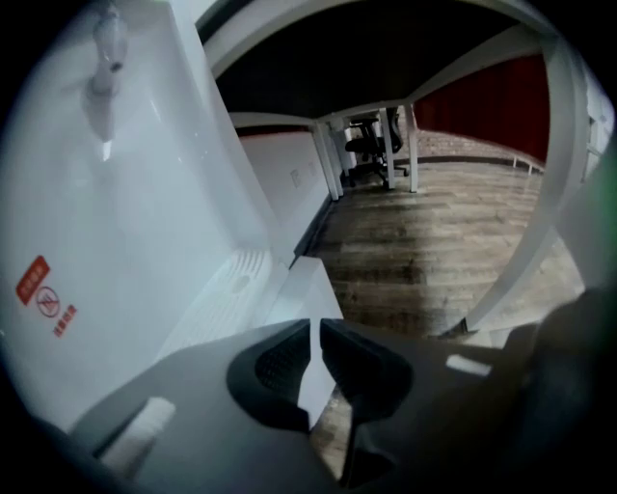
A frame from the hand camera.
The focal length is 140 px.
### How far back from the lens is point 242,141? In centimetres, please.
Estimated at 45.6 cm.

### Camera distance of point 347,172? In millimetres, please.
That's 1937 mm.

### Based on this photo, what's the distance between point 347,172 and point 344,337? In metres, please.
2.238 m

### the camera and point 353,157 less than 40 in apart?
nope

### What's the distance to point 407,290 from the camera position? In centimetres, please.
I'd say 49.9 cm.

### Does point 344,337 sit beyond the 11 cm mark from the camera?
nope

